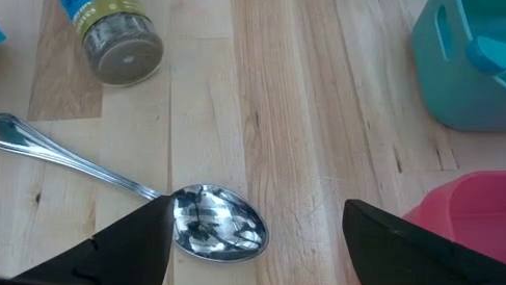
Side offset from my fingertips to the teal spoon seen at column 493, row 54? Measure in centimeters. right: 10.9 cm
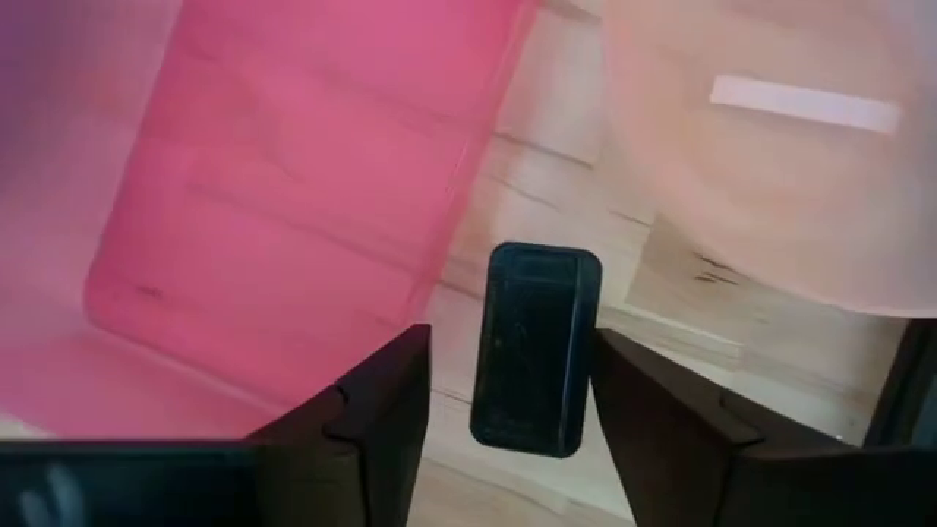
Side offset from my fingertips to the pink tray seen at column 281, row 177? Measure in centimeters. left: 10.1 cm
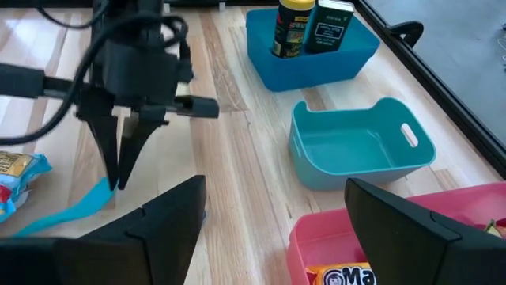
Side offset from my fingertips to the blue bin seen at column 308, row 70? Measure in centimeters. right: 7.0 cm
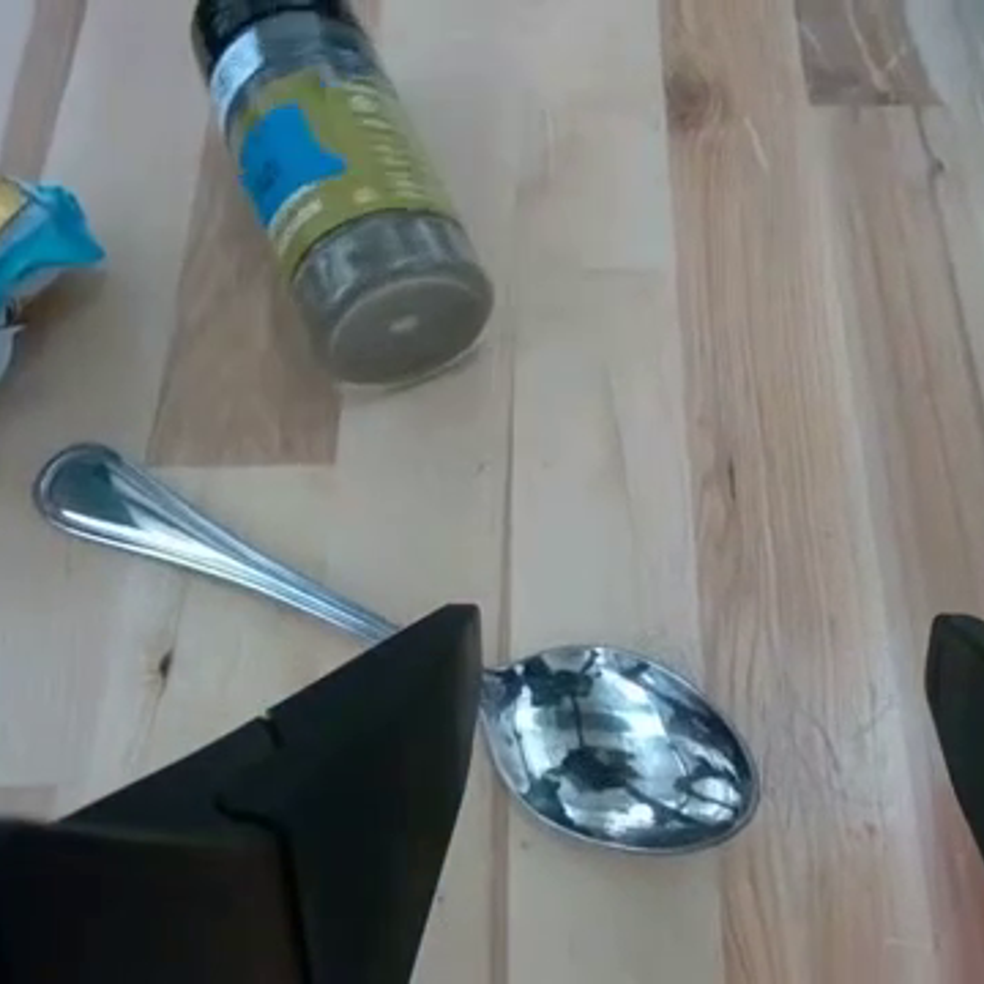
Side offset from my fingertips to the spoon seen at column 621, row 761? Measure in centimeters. left: 1.2 cm
